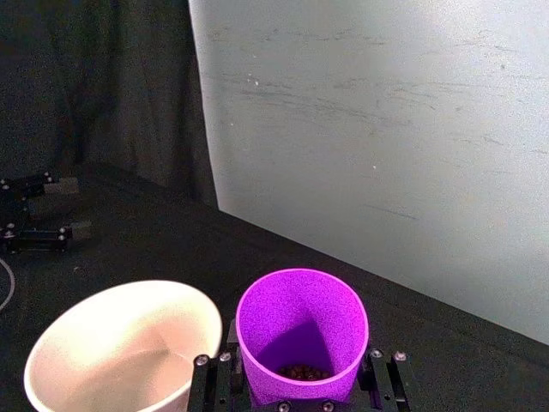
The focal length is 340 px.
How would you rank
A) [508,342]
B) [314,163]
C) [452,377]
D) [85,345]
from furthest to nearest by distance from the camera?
[314,163] > [508,342] > [452,377] > [85,345]

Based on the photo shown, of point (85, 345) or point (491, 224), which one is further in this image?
point (491, 224)

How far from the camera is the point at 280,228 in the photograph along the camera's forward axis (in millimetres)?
940

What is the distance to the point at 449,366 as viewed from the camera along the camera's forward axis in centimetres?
32.3

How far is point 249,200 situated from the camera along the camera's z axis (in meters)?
0.974

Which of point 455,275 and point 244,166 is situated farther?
point 244,166

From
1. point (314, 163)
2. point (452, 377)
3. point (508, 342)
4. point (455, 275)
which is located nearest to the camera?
point (452, 377)

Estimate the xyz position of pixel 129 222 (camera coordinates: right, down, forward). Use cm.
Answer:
(-23.9, 2.7, 55.9)

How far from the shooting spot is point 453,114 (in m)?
0.586

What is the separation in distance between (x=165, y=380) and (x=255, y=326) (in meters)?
0.182

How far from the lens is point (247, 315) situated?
15.3 cm

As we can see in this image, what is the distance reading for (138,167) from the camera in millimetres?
926

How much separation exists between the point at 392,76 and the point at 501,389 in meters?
0.519

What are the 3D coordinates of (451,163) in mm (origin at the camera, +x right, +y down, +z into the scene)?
(325, -79, 615)

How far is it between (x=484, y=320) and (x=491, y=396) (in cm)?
9.8

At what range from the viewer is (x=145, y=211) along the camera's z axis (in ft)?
1.945

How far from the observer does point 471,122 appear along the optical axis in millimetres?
573

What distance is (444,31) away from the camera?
0.553 meters

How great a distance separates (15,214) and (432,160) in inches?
25.18

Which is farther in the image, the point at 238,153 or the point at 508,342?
the point at 238,153

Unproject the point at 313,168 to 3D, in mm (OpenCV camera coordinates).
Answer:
(94, -90, 801)

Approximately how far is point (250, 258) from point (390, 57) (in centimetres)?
44.9

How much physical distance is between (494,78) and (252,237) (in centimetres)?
46.0
